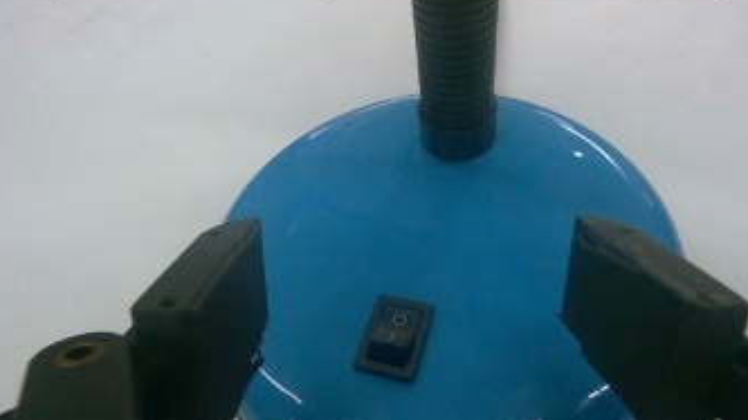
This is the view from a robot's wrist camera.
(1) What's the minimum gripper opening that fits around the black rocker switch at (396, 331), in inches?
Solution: I'd put it at 0.6 in.
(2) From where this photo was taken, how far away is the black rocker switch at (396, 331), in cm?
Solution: 12.0 cm from the camera.
